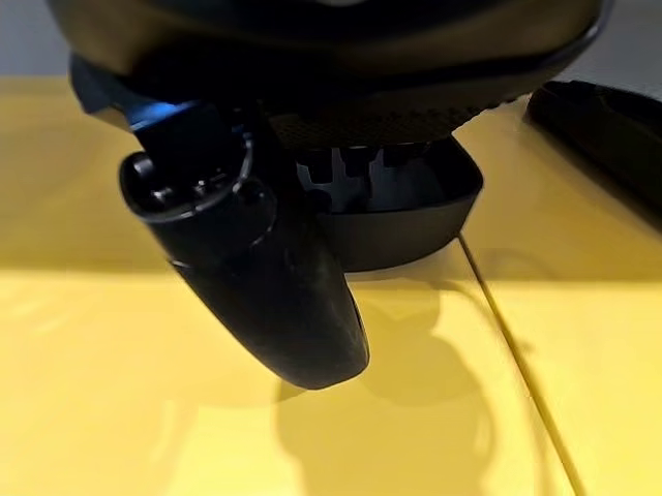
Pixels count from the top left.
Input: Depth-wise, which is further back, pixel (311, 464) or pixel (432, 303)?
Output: pixel (432, 303)
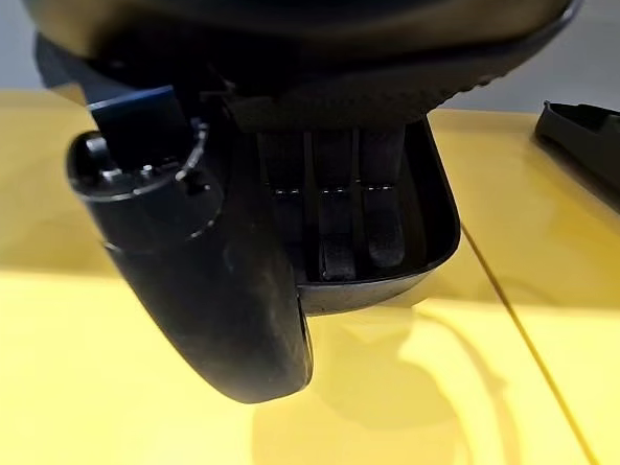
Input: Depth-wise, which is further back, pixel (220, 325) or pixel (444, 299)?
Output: pixel (444, 299)
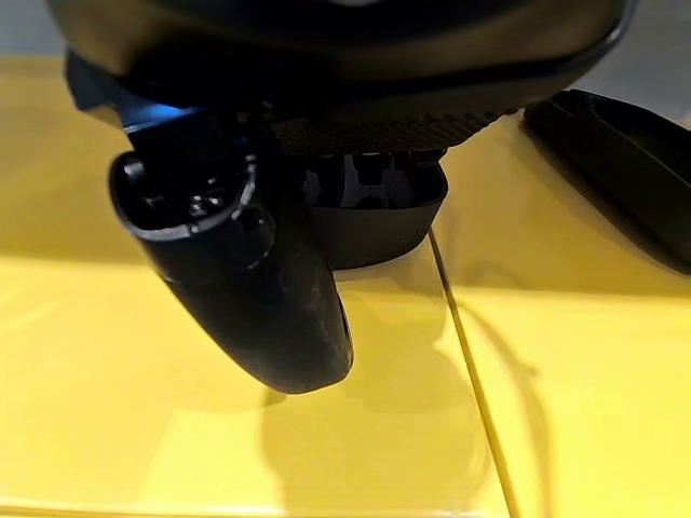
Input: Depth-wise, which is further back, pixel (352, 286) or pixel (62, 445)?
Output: pixel (352, 286)
